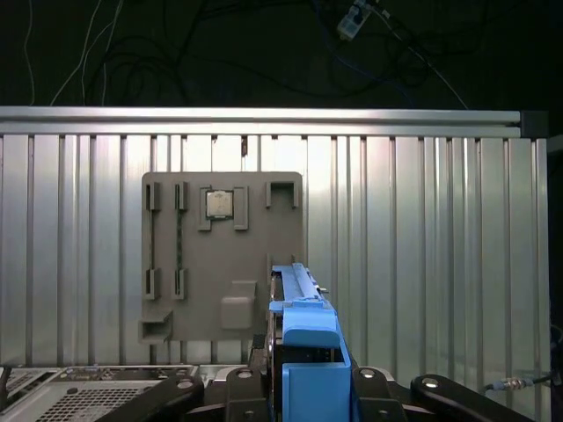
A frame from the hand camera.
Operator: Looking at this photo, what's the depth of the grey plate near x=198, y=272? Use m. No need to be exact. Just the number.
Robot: 0.45
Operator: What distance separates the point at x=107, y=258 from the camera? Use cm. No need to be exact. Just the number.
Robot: 45
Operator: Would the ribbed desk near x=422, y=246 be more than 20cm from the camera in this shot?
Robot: yes
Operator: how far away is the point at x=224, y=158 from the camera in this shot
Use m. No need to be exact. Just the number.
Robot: 0.46
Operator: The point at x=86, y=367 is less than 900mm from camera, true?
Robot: yes
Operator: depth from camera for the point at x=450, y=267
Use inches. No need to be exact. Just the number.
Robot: 19
